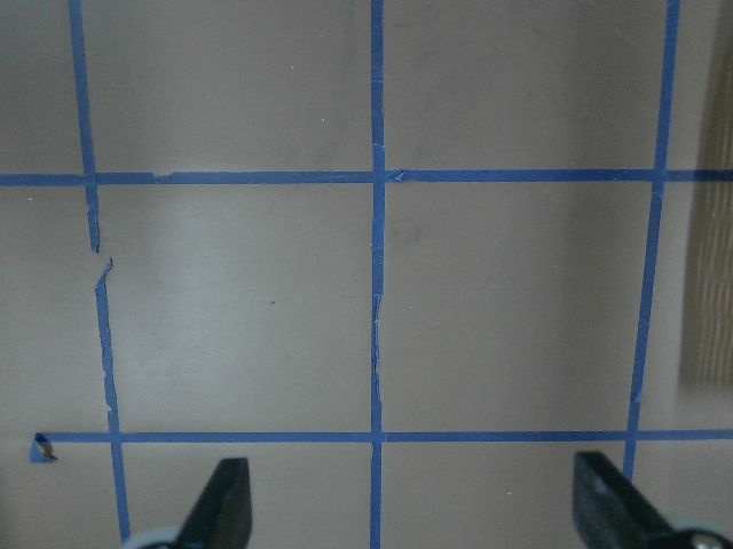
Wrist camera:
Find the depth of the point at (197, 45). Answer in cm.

42.9

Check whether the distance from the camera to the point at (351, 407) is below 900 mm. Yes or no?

yes

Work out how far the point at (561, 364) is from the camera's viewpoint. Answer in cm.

48.4

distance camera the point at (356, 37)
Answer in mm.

428

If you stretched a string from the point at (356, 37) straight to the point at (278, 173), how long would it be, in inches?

5.0

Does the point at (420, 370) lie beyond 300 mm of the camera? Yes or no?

yes

